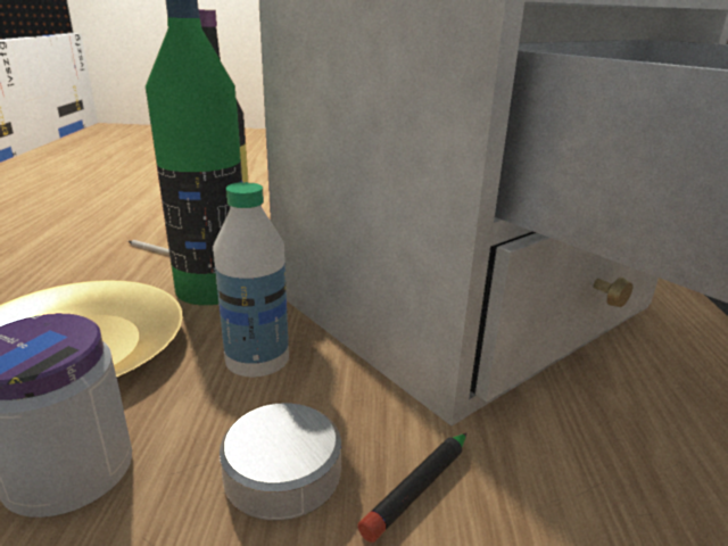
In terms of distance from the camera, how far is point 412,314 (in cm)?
45.3

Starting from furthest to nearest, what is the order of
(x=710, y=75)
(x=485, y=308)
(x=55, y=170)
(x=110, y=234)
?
(x=55, y=170)
(x=110, y=234)
(x=485, y=308)
(x=710, y=75)

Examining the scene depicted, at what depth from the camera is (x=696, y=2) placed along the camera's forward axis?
450 mm

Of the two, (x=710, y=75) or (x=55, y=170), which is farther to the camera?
(x=55, y=170)

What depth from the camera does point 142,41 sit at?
1.393 m

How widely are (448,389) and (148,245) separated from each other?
1.612ft

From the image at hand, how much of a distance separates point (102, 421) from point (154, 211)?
1.936ft

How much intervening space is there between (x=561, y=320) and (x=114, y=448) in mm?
371

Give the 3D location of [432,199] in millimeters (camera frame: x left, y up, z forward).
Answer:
(-51, 54, 399)

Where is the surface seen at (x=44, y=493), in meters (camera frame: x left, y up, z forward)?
(0.203, -0.140, 0.347)

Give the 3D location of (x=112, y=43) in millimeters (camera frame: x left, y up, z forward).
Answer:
(648, 590, 1398)

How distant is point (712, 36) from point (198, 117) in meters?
0.490

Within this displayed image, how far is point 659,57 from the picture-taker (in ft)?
1.731

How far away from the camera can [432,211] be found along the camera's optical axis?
0.402 m

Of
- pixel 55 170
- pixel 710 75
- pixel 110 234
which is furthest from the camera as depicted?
pixel 55 170

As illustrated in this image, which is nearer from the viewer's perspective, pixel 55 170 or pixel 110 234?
pixel 110 234

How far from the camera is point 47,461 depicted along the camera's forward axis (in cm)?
33.7

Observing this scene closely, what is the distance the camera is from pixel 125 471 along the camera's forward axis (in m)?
0.390

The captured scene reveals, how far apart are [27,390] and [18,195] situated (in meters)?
0.767

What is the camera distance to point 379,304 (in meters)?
0.487

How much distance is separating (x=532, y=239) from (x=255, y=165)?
0.842 metres

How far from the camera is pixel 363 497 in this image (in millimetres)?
383

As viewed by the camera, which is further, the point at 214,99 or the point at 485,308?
the point at 214,99
